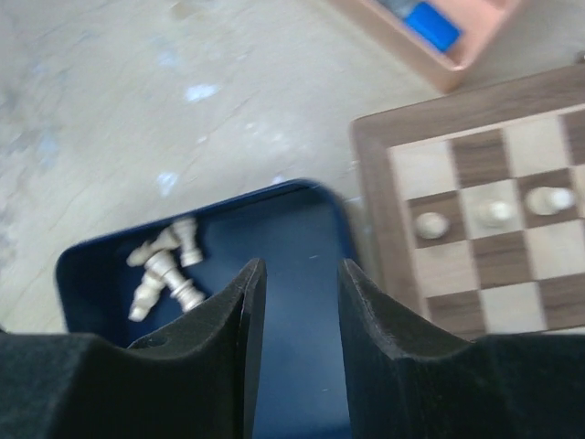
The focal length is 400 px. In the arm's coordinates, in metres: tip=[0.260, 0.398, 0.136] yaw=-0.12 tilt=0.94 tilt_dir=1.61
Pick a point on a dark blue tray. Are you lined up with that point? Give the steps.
Dark blue tray: at (280, 224)
Where the gripper would land, going straight down: (340, 253)
Gap right in the picture ≈ -0.042 m
Gap up in the picture ≈ 0.019 m
Picture right, in the arm's axes = (cos(yaw), sin(yaw)) = (cos(-0.12), sin(-0.12)) = (0.993, -0.120)
Picture up, in the arm's axes = (-sin(yaw), cos(yaw)) = (0.120, 0.993)
Move = gap right · picture right + gap up · picture up = -0.042 · (0.993, -0.120) + 0.019 · (0.120, 0.993) = (-0.039, 0.024) m
Target = tip + move = (0.260, 0.398) + (-0.039, 0.024) = (0.221, 0.422) m
Distance to move = √((-0.039)² + 0.024²) = 0.046 m
Lined up (within 0.02 m)? 0.046 ≥ 0.02, so no
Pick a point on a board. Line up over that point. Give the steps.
Board: at (576, 272)
Where the gripper would land, going straight down: (340, 253)
Gap right in the picture ≈ 0.135 m
Gap up in the picture ≈ -0.008 m
Picture right, in the arm's axes = (cos(yaw), sin(yaw)) = (cos(-0.12), sin(-0.12)) = (0.993, -0.120)
Picture up, in the arm's axes = (-sin(yaw), cos(yaw)) = (0.120, 0.993)
Move = gap right · picture right + gap up · picture up = 0.135 · (0.993, -0.120) + (-0.008) · (0.120, 0.993) = (0.133, -0.024) m
Target = tip + move = (0.260, 0.398) + (0.133, -0.024) = (0.393, 0.374) m
Distance to move = √(0.133² + (-0.024)²) = 0.135 m
Lined up already (within 0.02 m)? 0.135 ≥ 0.02, so no
